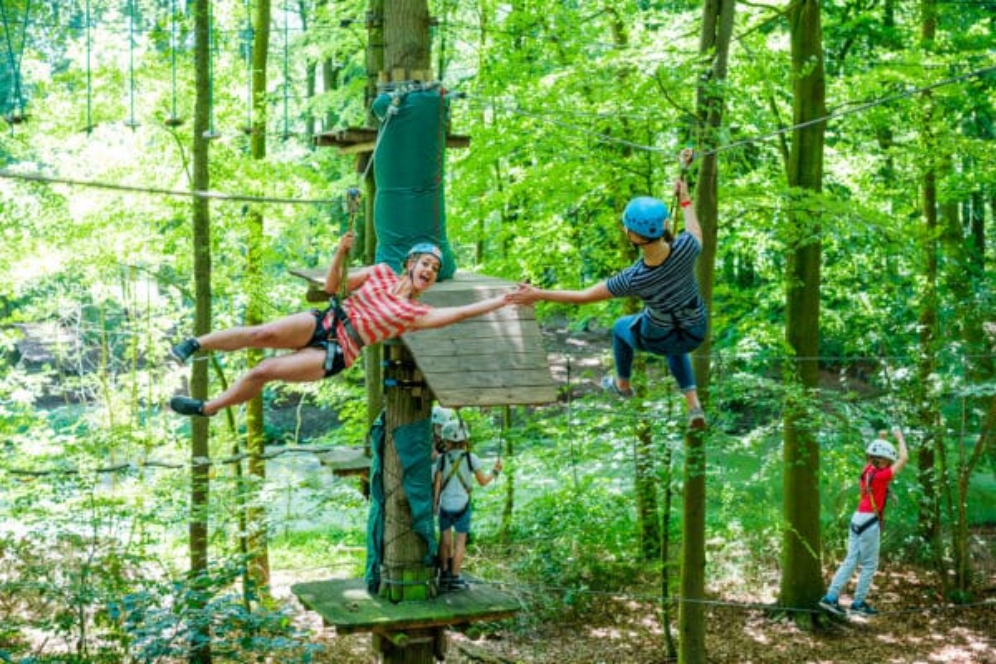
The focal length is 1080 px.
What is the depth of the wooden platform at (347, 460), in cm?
739.1
